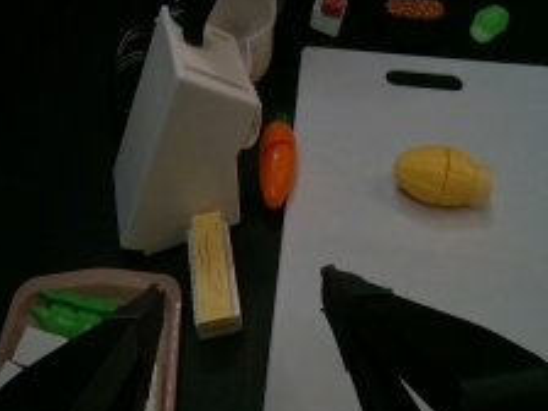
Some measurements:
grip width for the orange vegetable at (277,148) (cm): 3.1
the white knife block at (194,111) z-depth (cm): 26.1
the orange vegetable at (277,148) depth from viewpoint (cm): 35.2
